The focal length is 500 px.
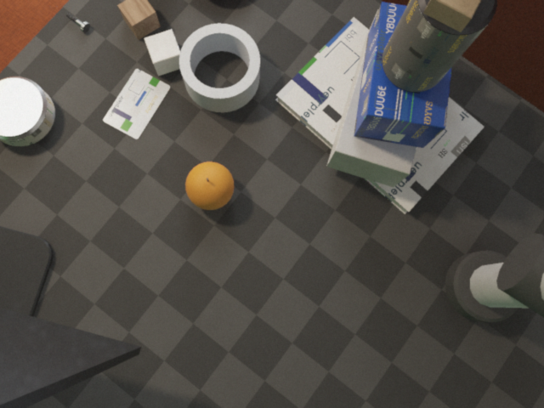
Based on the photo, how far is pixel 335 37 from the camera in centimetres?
68.3

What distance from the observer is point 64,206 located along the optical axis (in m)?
0.64

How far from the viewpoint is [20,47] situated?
4.912ft

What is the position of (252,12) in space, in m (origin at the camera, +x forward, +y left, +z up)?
(0.705, 0.027, 0.268)

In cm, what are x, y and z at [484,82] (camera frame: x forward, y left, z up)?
(69.8, -29.3, 16.8)

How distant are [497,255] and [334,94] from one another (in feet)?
0.94

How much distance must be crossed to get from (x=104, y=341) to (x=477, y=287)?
1.359ft

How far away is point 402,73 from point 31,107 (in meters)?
0.45

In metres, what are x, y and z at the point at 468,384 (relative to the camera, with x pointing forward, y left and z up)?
(0.621, -0.241, -0.221)

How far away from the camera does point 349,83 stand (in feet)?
2.20

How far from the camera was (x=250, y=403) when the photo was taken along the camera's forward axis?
1.993 ft

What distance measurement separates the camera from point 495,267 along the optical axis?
22.20 inches

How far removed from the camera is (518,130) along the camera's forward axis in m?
0.69

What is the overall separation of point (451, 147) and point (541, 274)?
0.807 feet

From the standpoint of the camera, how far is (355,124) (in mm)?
583

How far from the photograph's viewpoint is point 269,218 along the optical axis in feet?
2.13

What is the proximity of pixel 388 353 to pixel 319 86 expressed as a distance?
353 mm
